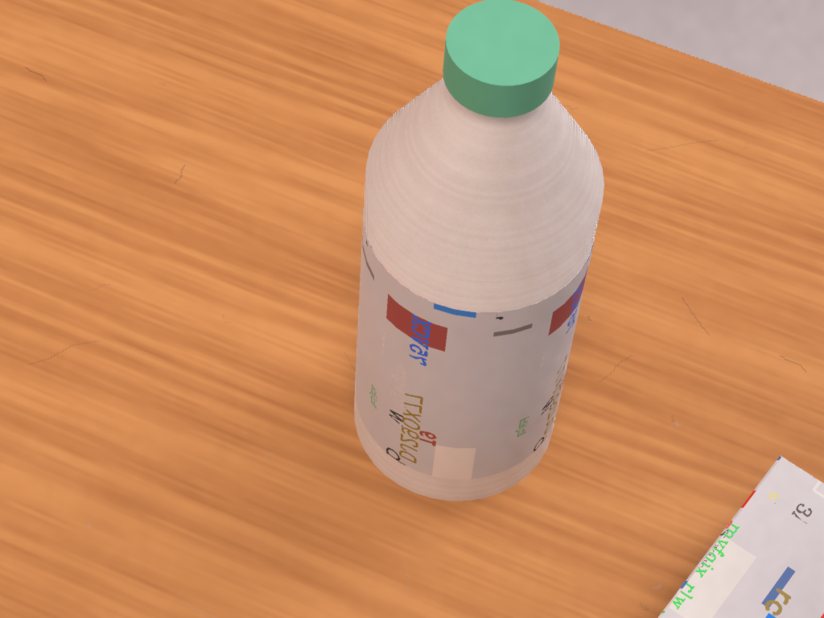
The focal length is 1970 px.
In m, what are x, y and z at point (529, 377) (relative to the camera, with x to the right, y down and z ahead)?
(0.036, 0.021, 0.602)

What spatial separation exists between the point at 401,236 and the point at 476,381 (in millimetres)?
64

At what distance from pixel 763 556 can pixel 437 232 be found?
0.155 m

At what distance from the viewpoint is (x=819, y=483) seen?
24.59 inches

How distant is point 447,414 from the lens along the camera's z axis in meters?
0.611

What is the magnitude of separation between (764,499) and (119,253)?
9.64 inches

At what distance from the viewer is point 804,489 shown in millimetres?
623

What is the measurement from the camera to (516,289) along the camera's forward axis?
55.5cm

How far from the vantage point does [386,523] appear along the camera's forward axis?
651 mm

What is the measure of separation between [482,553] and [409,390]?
0.071 meters

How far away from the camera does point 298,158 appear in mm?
733

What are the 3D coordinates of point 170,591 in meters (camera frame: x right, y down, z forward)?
(-0.077, 0.091, 0.634)

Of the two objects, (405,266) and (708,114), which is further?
(708,114)

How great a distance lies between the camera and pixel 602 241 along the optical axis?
71.9 centimetres

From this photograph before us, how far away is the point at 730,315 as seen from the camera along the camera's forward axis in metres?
0.704

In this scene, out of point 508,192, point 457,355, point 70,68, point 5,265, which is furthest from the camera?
point 70,68

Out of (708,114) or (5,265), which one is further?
(708,114)

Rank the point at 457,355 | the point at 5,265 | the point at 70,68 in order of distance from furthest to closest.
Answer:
the point at 70,68 → the point at 5,265 → the point at 457,355

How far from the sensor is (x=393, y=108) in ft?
2.457

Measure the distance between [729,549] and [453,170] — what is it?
160 millimetres

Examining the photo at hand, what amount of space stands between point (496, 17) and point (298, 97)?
23.6 centimetres

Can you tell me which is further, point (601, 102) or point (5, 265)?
point (601, 102)

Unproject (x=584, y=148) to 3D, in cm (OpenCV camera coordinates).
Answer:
(4.9, -4.5, 55.7)
